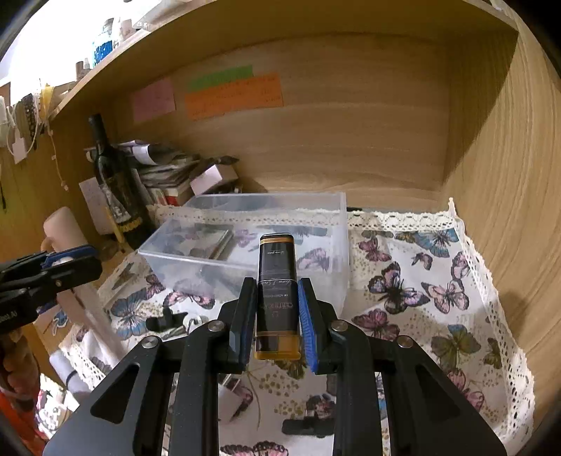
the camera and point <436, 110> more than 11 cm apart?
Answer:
Yes
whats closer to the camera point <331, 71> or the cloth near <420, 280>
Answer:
The cloth near <420, 280>
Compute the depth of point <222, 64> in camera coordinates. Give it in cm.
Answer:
~31.1 cm
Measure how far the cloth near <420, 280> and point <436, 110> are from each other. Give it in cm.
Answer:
~29.7 cm
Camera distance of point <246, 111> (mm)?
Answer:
~365 mm
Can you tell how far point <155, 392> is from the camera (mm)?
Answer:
~46 mm
